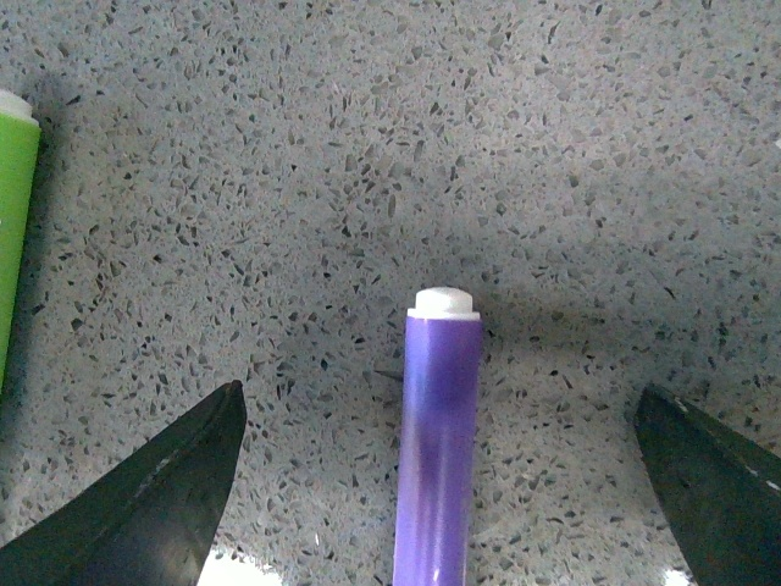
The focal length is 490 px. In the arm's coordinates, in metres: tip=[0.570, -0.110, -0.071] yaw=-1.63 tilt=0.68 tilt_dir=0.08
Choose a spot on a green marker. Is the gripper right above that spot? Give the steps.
Green marker: at (20, 133)
Spot straight below the gripper: (433, 402)
Error right in the image ≈ -0.097 m
Error up in the image ≈ 0.058 m
Image right, in the arm's axes = (cos(yaw), sin(yaw)) = (cos(-1.63), sin(-1.63)) = (-0.059, -0.998)
Image up, in the arm's axes = (-sin(yaw), cos(yaw)) = (0.998, -0.059)
Move = error right * image right + error up * image up = -0.097 * (-0.059, -0.998) + 0.058 * (0.998, -0.059) = (0.064, 0.093) m
Target = tip + move = (0.570, -0.110) + (0.064, 0.093) = (0.634, -0.017) m
Distance to move = sqrt(0.064^2 + 0.093^2) = 0.113 m
Lined up (within 0.02 m)? 0.113 >= 0.02, so no
